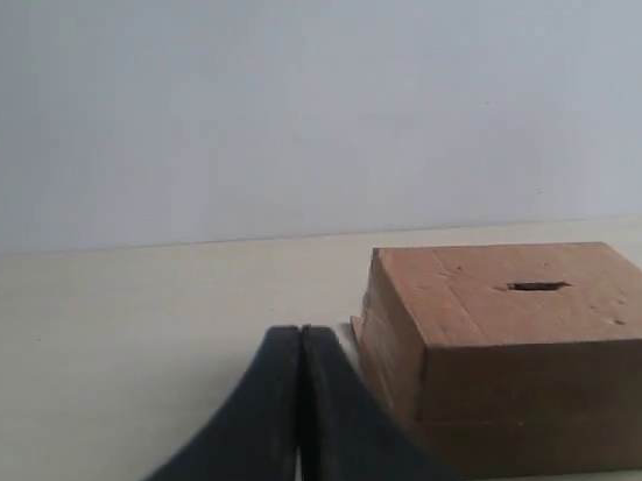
### Which is nearer in depth, the spot at pixel (x=195, y=347) or the spot at pixel (x=633, y=79)?
The spot at pixel (x=195, y=347).

### How much further from the camera does the spot at pixel (x=626, y=221) appear to be than the spot at pixel (x=259, y=163)?
13.2 cm.

### What distance separates the spot at pixel (x=330, y=176) from the camera?
69.4 cm.

